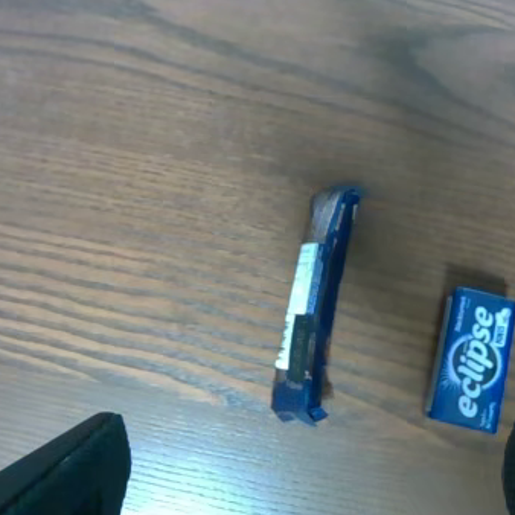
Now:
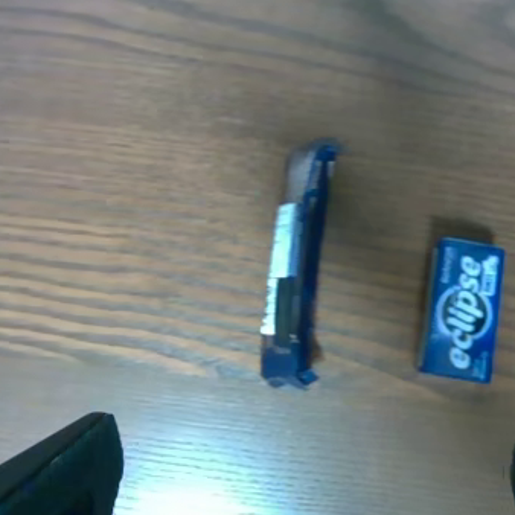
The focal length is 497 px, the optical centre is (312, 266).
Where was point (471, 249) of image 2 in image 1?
[485, 300]
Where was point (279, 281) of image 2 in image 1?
[297, 317]
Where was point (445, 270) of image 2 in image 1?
[459, 318]
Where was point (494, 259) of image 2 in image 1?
[507, 312]
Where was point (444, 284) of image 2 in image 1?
[456, 332]
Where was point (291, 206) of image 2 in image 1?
[314, 245]
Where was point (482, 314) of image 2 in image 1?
[492, 365]
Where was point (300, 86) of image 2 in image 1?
[330, 129]
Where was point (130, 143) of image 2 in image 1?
[162, 172]
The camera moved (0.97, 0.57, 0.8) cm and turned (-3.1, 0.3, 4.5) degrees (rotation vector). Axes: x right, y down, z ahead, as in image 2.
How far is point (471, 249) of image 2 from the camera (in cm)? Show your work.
Match in image 1: (485, 300)
Lens distortion: small
Without the rotation = (485, 300) rotated by (3.1, -0.3, -4.5) degrees = (483, 260)
Parallax in x = 483 - 471 = 12 px
Pixels from centre = 483 - 312 = 171 px
Depth = (focal length · move right - pixels from centre · move ahead) / parallax = (497 · 0.97 - 171 · 0.8) / 12 = (482.09 - 136.8) / 12 = 345.29 / 12 = 28.8 cm
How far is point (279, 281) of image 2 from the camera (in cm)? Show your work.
Match in image 1: (297, 317)
Lens distortion: small
Without the rotation = (297, 317) rotated by (3.1, -0.3, -4.5) degrees = (297, 291)
Parallax in x = 297 - 279 = 18 px
Pixels from centre = 297 - 312 = -15 px
Depth = (focal length · move right - pixels from centre · move ahead) / parallax = (497 · 0.97 - (-15) · 0.8) / 18 = (482.09 - (-12)) / 18 = 494.09 / 18 = 27.4 cm
